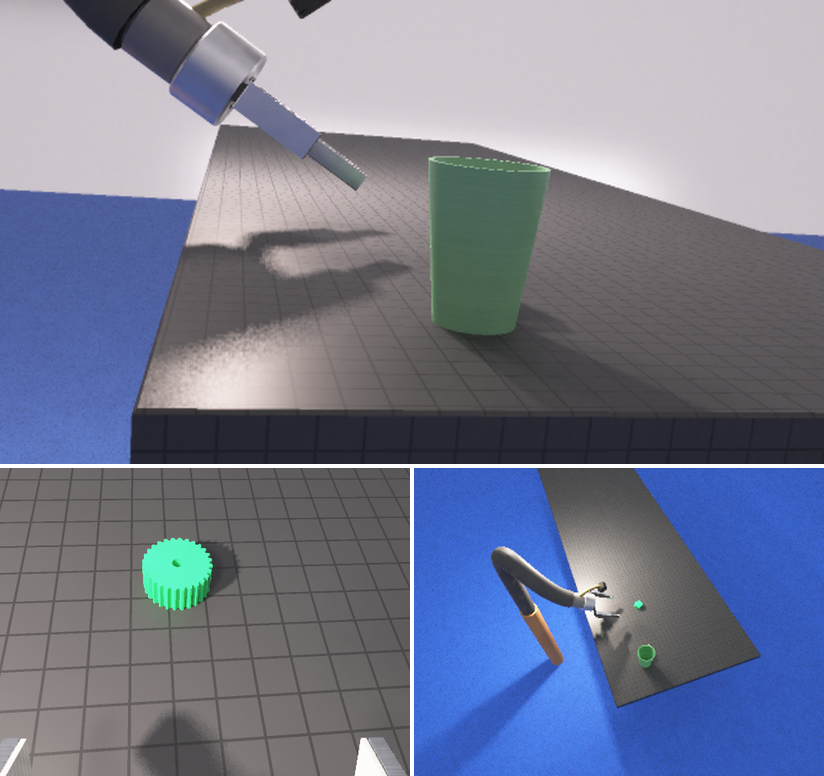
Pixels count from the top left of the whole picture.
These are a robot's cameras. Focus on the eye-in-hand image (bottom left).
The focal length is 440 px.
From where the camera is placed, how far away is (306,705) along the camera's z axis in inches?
8.61

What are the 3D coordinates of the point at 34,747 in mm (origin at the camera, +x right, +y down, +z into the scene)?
(-75, 55, 200)

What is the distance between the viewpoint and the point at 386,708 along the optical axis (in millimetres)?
220

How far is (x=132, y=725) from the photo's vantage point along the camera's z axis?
20.8 cm

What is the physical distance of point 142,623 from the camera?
23.9 centimetres

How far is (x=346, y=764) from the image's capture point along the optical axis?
0.204 meters

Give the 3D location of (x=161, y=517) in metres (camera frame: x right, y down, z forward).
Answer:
(-0.028, -0.069, 0.286)

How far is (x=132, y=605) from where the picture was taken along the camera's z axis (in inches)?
9.66

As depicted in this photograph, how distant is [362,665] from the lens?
0.233 metres

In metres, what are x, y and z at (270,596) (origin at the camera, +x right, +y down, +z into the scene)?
(0.038, -0.015, 0.256)

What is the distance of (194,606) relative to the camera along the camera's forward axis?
24.8cm

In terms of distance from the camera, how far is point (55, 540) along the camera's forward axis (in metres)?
0.269
